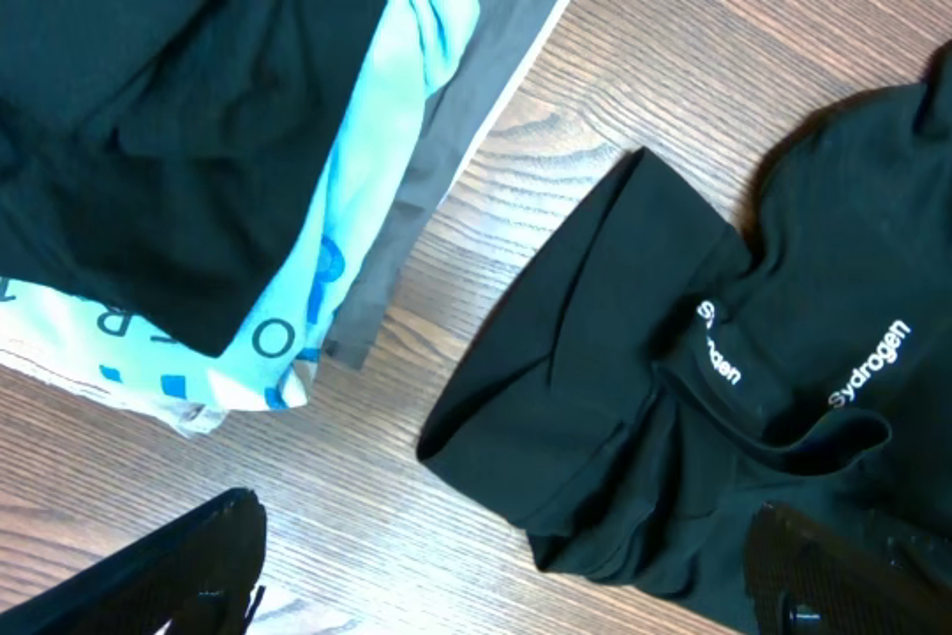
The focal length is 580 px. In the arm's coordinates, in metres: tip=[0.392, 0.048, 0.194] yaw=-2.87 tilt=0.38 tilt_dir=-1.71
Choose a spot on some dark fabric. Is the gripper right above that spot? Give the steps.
Dark fabric: pixel (141, 122)
Going straight down, the gripper lands at: (446, 342)
Offset right in the picture ≈ -0.091 m
Offset up in the picture ≈ 0.080 m
Picture right, in the arm's axes = (cos(yaw), sin(yaw)) = (cos(-2.87), sin(-2.87)) = (-0.963, -0.268)
Picture up, in the arm's axes = (-sin(yaw), cos(yaw)) = (0.268, -0.963)
Move = offset right * picture right + offset up * picture up = -0.091 * (-0.963, -0.268) + 0.080 * (0.268, -0.963) = (0.109, -0.053) m
Goal = tip + move = (0.392, 0.048) + (0.109, -0.053) = (0.501, -0.005) m
Length of the move = sqrt(0.109^2 + (-0.053)^2) = 0.121 m
Lined up (within 0.02 m)? 0.121 >= 0.02, so no
